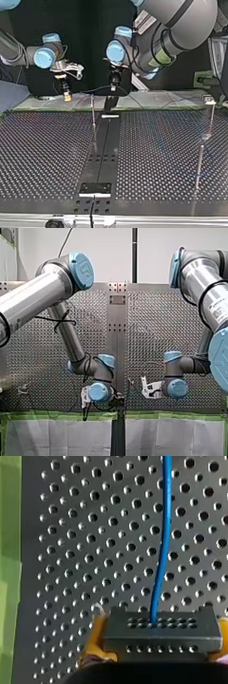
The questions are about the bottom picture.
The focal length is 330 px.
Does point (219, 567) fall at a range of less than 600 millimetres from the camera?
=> Yes.
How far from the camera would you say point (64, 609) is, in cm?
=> About 34.8 centimetres from the camera.
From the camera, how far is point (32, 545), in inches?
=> About 13.4 inches from the camera.
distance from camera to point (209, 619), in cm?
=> The camera is 11.5 centimetres from point (209, 619).
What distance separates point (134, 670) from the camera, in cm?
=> Somewhere near 8.2 centimetres.
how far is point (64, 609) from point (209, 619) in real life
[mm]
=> 249 millimetres
